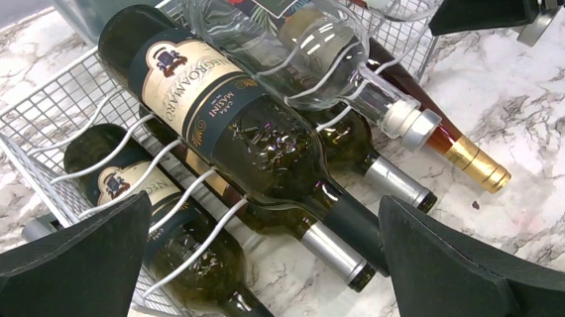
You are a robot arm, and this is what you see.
Out of the wine bottle at (262, 146) and the gold cap at (464, 155), which is closer to where the gripper's fingertips are?
the wine bottle
To get to the dark bottle at (292, 222), does the gold cap at (464, 155) need to travel up or down in the frame?
down
Taking the gold cap at (464, 155) as the fixed target, in which direction, right or left, must the dark bottle at (292, 222) travel within the frame?
right
